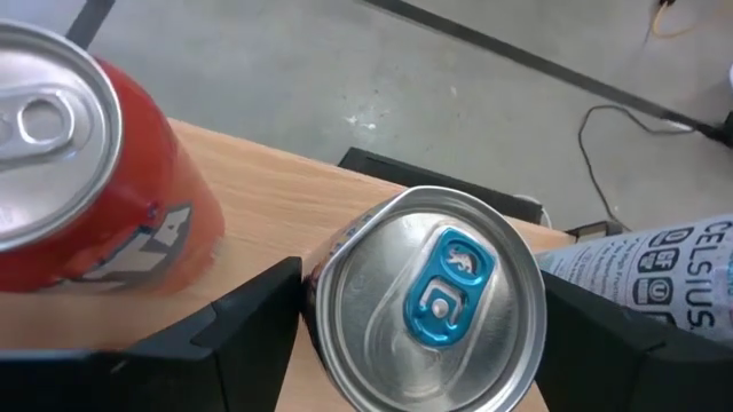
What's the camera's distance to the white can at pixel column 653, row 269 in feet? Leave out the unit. 0.3
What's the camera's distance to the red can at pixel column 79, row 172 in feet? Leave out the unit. 0.3
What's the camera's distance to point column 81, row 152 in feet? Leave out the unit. 0.3
